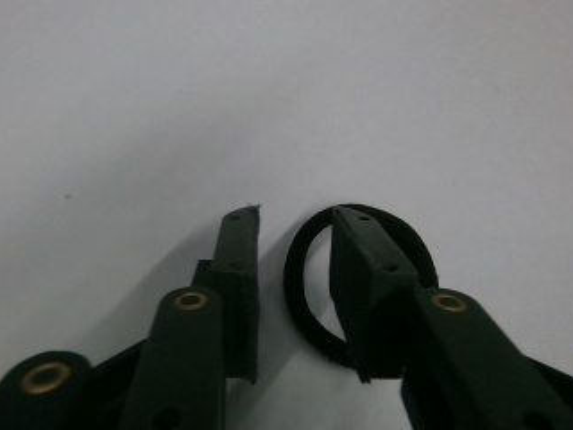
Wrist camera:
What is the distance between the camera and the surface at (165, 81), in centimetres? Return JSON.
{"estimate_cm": 13.8}
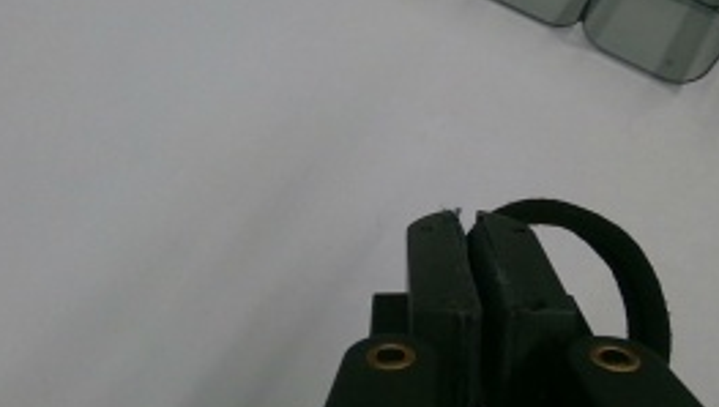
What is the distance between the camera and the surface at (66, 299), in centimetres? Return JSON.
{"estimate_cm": 21.8}
